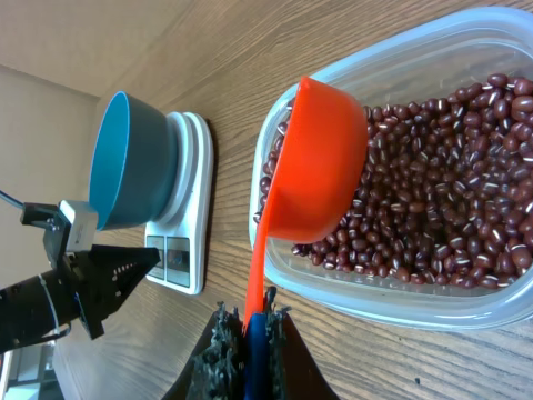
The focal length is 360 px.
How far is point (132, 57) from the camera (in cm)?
80.3
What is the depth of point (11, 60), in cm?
89.4
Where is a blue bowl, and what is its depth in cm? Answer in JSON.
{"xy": [133, 171], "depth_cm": 36.3}
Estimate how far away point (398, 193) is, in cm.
18.7
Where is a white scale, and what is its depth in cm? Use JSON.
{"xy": [174, 233], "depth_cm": 43.2}
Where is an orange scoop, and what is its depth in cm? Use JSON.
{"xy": [323, 153], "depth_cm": 12.9}
